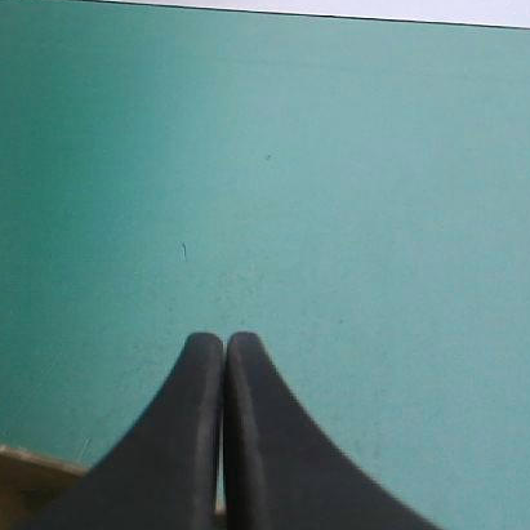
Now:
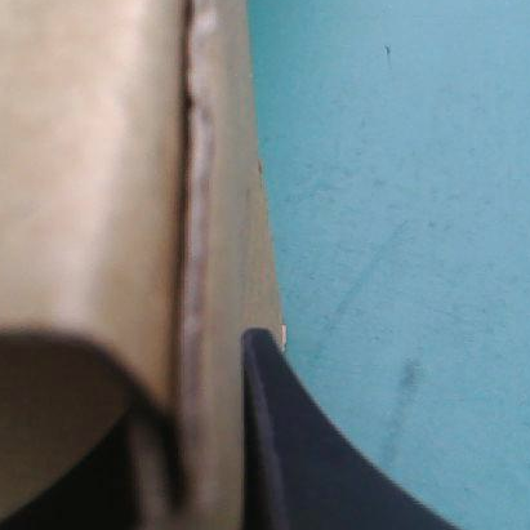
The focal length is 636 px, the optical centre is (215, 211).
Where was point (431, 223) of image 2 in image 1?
hidden
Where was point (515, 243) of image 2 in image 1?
hidden
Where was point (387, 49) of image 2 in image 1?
[183, 248]
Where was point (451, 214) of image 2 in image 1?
hidden
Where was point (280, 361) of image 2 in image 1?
on the gripper
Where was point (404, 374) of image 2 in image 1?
hidden
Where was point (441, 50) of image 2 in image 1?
[219, 247]
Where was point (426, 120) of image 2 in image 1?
[211, 302]
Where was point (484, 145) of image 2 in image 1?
[249, 317]
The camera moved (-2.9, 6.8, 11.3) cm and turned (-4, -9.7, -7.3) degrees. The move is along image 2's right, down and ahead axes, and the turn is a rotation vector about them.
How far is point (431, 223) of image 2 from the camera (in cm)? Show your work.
Same point in image 1: hidden, so can't triangulate
Depth by eye ≈ 23.8 cm
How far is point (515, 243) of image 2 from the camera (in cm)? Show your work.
Same point in image 1: hidden, so can't triangulate
Depth by eye ≈ 23.0 cm
